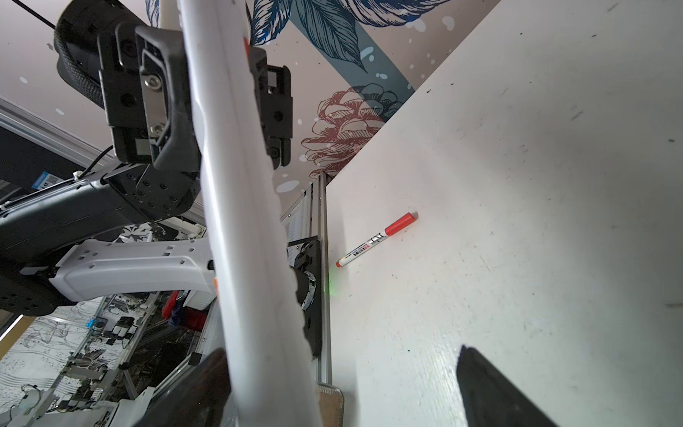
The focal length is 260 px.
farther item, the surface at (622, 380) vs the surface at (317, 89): The surface at (317, 89)
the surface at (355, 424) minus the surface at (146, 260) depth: -8 centimeters
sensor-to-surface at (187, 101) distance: 9 centimeters
